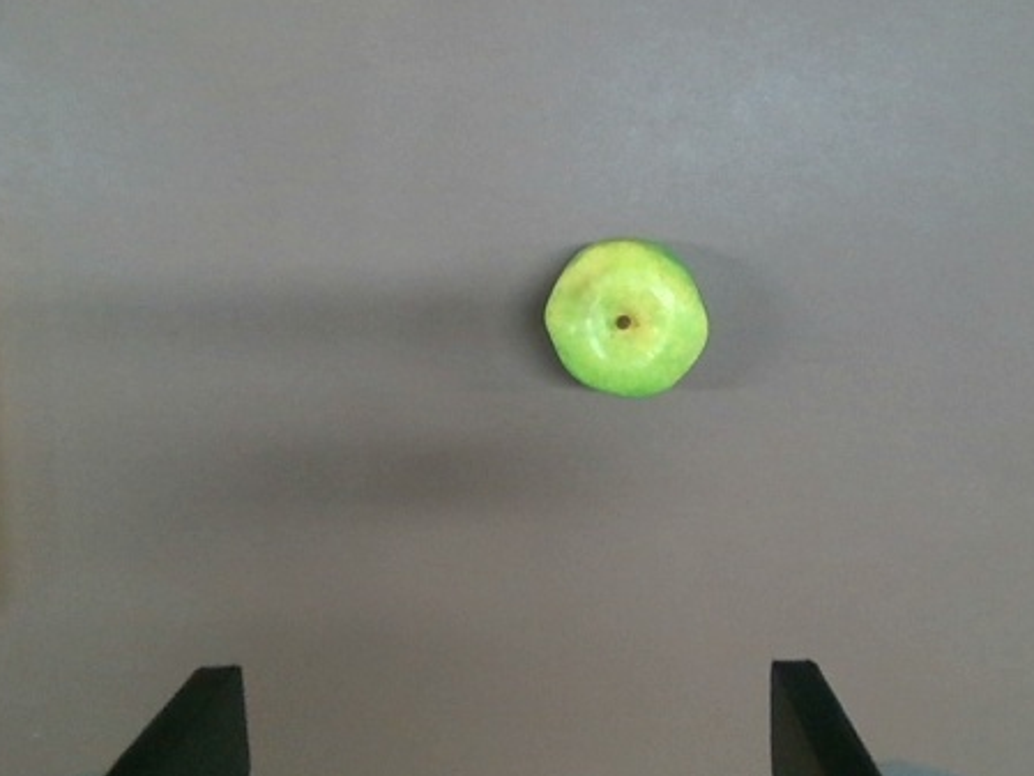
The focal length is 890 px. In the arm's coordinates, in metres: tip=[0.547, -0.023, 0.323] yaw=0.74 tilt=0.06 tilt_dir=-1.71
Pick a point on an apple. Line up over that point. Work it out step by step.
Apple: at (625, 309)
Where the gripper would land: (571, 370)
Error right in the image ≈ 0.028 m
Error up in the image ≈ 0.039 m
Image right, in the arm's axes = (cos(yaw), sin(yaw)) = (cos(0.74), sin(0.74)) = (0.738, 0.674)
Image up, in the arm's axes = (-sin(yaw), cos(yaw)) = (-0.674, 0.738)
Move = error right × image right + error up × image up = 0.028 × (0.738, 0.674) + 0.039 × (-0.674, 0.738) = (-0.006, 0.048) m
New position = tip + move = (0.547, -0.023) + (-0.006, 0.048) = (0.541, 0.025) m
Distance to move = √((-0.006)² + 0.048²) = 0.048 m
Lined up before moving (within 0.02 m)? 0.048 ≥ 0.02, so no
